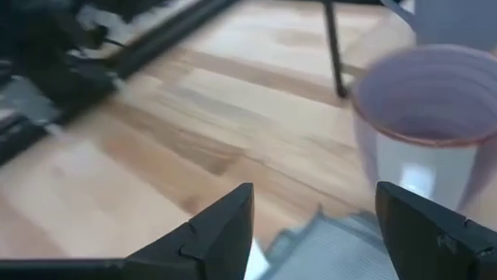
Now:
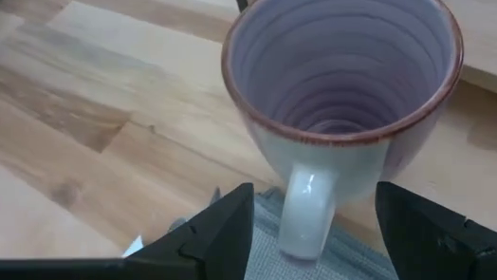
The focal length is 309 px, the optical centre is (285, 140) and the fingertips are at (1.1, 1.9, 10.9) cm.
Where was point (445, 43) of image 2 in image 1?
out of view
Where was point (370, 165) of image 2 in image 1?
[461, 168]
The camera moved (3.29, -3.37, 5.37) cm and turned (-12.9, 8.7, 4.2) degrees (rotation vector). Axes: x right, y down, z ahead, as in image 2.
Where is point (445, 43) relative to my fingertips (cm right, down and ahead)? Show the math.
Match in image 1: out of view, so can't triangulate
Depth ≈ 10.9 cm
Right of the camera = (x - centre x) * depth / focal length = (445 - 285) * 10.9 / 309 = 5.6 cm
Down from the camera = (y - centre y) * depth / focal length = (43 - 140) * 10.9 / 309 = -3.4 cm
From the fingertips = (right, down, depth) - fingertips = (5.6, -3.4, 10.9) - (1.1, 1.9, 10.9) = (4.5, -5.3, 0.0) cm
Between the fingers? no
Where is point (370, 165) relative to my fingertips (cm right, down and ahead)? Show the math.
Match in image 1: (461, 168)
Lens distortion: small
Corrected for the turn = (461, 168) rotated by (12.9, -8.7, -4.2) degrees = (404, 88)
Parallax in y = 88 - 165 = -77 px
Pixels from centre = 88 - 140 = -52 px
Depth = (focal length * move down - pixels from centre * move ahead) / parallax = (309 * (-3.37) - (-52) * 5.37) / (-77) = (-1041.33 - (-279.24)) / (-77) = -762.09 / (-77) = 9.9 cm
Right of the camera = (x - centre x) * depth / focal length = (370 - 285) * 9.9 / 309 = 2.7 cm
Down from the camera = (y - centre y) * depth / focal length = (165 - 140) * 9.9 / 309 = 0.8 cm
From the fingertips = (right, down, depth) - fingertips = (2.7, 0.8, 9.9) - (1.1, 1.9, 10.9) = (1.6, -1.1, -1.0) cm
Between the fingers? maybe
